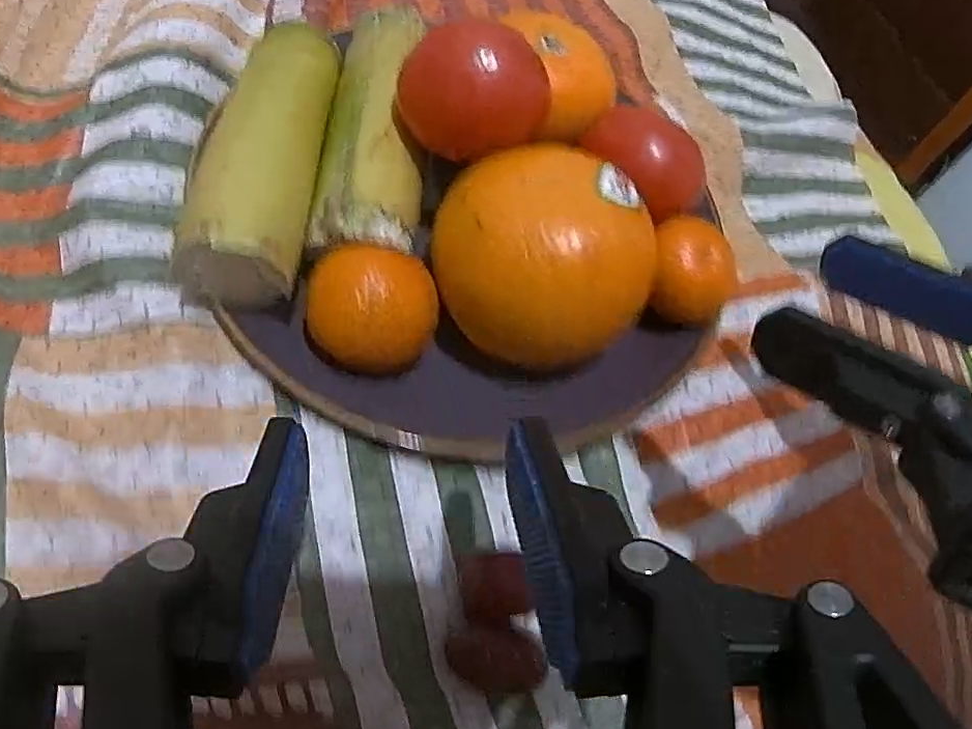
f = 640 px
The width of the large orange at (544, 244) is 6.3 centimeters.
